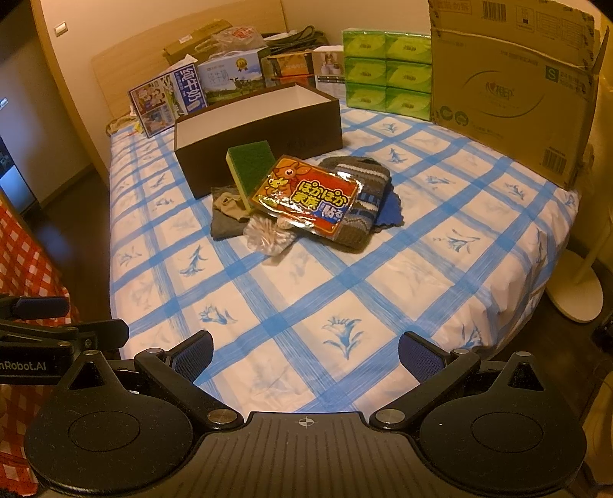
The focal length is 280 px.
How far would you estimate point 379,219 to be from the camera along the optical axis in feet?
1.360

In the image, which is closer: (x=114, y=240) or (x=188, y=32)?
(x=114, y=240)

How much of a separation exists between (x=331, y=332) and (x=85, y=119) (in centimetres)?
198.7

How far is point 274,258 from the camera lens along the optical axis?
41.1 cm

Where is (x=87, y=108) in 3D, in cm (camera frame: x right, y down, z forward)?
(-138.6, -98.6, 120.4)

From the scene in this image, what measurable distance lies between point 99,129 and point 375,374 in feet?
6.655

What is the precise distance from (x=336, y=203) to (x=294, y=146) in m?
0.224

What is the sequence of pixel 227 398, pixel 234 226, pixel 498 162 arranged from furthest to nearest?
pixel 498 162, pixel 234 226, pixel 227 398

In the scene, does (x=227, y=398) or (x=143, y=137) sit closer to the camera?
(x=227, y=398)

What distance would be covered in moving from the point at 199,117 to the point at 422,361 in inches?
29.60

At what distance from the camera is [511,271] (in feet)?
1.070

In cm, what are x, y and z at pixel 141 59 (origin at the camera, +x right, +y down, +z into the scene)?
(-99.6, -123.6, 117.0)

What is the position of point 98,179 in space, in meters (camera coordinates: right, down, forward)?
(-2.001, -0.822, 2.131)

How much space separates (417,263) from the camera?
14.36 inches

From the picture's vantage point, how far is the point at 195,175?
512mm

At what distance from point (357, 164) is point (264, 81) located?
767 mm

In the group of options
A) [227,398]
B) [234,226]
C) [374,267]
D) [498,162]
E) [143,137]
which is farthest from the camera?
[143,137]

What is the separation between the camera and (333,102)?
0.513 metres

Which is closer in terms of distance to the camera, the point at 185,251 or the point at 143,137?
the point at 185,251

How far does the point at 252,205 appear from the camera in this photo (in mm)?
420

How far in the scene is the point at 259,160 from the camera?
44.1 cm

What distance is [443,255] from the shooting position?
36.7 cm

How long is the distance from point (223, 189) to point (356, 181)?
258 mm
